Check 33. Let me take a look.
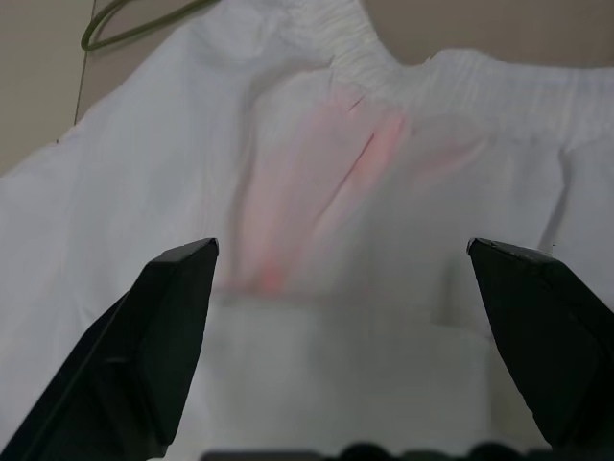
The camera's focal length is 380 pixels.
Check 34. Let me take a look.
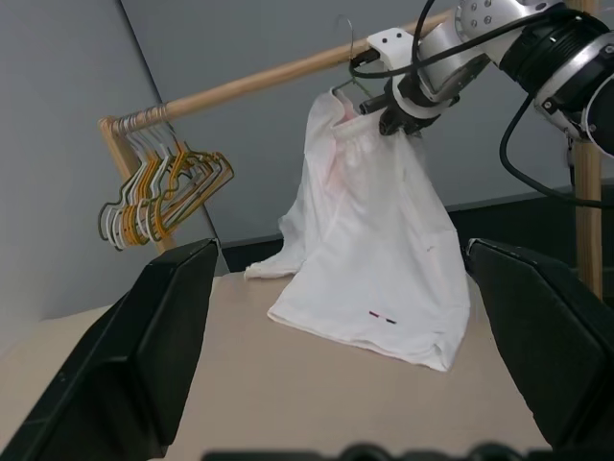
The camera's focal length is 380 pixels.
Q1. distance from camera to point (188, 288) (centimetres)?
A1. ~7.8 cm

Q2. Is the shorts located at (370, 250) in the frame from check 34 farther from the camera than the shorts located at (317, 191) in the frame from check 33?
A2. yes

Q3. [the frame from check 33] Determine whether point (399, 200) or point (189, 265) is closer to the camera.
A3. point (189, 265)

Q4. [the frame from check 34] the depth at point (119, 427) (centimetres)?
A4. ~6.2 cm

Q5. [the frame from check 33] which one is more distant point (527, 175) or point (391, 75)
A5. point (391, 75)

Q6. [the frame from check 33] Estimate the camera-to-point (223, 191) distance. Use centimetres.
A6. ~17.0 cm

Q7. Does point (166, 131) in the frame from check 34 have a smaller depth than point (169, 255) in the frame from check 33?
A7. no

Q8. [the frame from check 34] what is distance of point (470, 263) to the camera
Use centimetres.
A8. ~10.6 cm

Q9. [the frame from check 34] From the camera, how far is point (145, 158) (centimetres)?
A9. ~63.0 cm

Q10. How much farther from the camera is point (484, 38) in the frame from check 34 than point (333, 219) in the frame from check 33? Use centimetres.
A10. 15.5 cm

